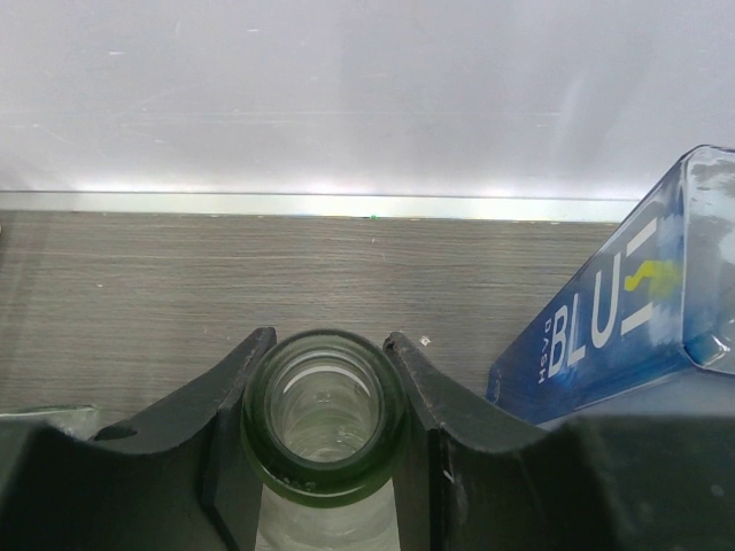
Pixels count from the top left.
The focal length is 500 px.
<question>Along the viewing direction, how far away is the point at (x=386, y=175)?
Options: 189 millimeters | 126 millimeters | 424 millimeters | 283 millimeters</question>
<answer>424 millimeters</answer>
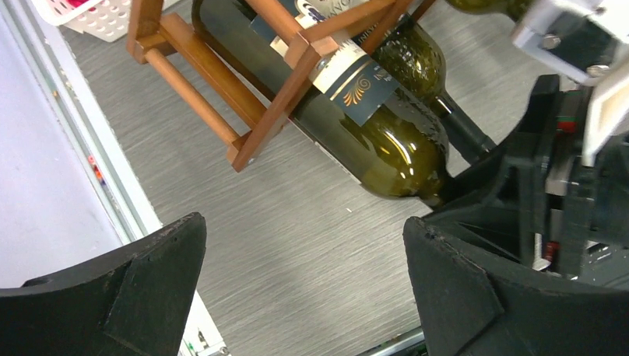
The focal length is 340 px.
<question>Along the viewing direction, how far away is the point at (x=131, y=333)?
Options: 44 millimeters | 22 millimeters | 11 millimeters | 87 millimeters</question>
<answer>87 millimeters</answer>
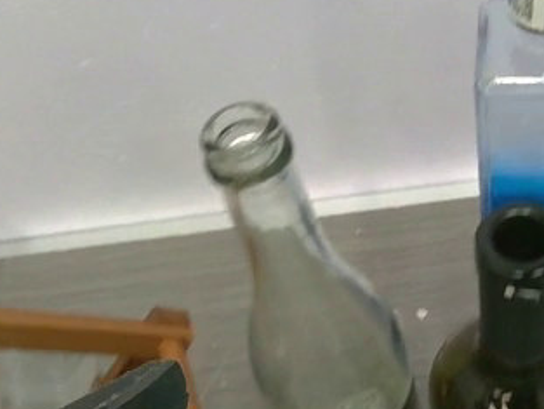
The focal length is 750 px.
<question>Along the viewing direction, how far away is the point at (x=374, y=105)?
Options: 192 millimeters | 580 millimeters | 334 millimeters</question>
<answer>580 millimeters</answer>
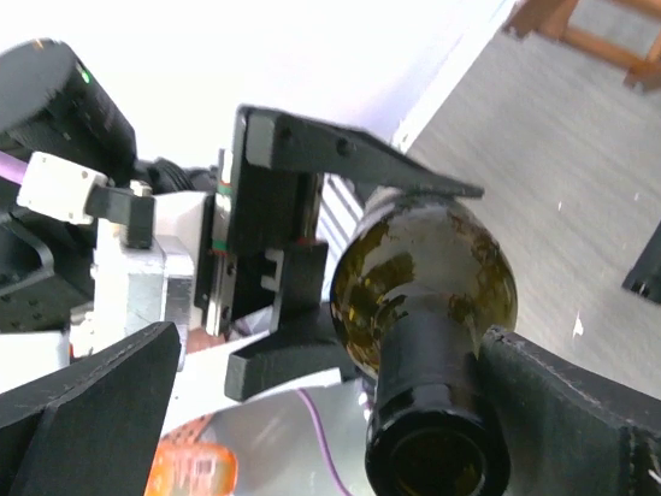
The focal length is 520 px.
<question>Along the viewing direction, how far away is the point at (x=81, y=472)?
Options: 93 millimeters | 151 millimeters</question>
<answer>93 millimeters</answer>
